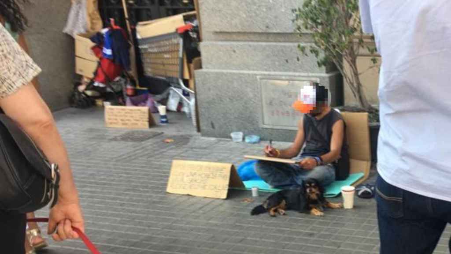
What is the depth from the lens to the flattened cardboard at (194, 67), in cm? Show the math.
Opposite edges: (195, 58), (194, 91)
Physical size across the line of sight ≈ 36.2 cm
Size in the image = √((195 - 194)² + (91 - 58)²) = 33 px
Focal length ≈ 730 px
Distance = focal length · physical size / size in the image = 730 · 36.2 / 33 = 800.8 cm
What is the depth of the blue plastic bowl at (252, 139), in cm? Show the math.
Opposite edges: (244, 138), (260, 138)
Physical size across the line of sight ≈ 16.2 cm
Size in the image = 260 - 244 = 16 px
Distance = focal length · physical size / size in the image = 730 · 16.2 / 16 = 739.1 cm
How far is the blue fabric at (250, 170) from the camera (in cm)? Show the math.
Opposite edges: (237, 166), (261, 179)
Physical size across the line of sight ≈ 23.0 cm
Size in the image = √((261 - 237)² + (179 - 166)²) = 27 px
Distance = focal length · physical size / size in the image = 730 · 23.0 / 27 = 621.9 cm
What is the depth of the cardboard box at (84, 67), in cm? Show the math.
Opposite edges: (74, 63), (96, 68)
Physical size across the line of sight ≈ 30.7 cm
Size in the image = √((96 - 74)² + (68 - 63)²) = 23 px
Distance = focal length · physical size / size in the image = 730 · 30.7 / 23 = 974.4 cm
